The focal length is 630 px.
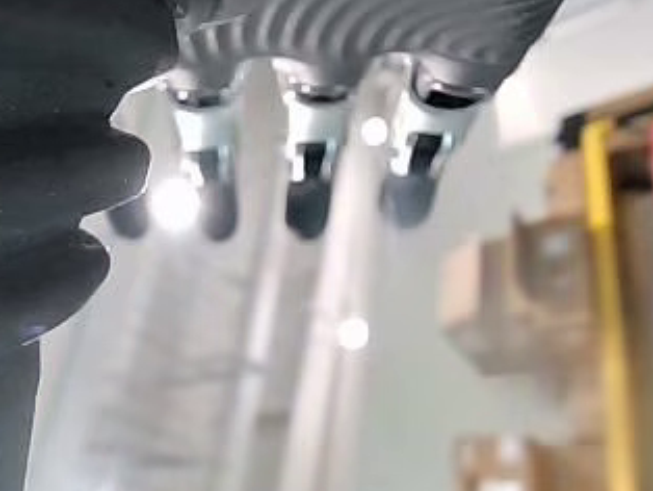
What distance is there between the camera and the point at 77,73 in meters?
0.06

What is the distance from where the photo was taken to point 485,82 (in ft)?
0.43

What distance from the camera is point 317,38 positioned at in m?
0.12

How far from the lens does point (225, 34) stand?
12.0cm

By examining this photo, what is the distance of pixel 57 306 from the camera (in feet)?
0.23

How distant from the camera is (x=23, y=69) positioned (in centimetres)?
5.6

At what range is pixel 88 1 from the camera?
58 mm

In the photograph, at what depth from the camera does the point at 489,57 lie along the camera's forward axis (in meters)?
0.12
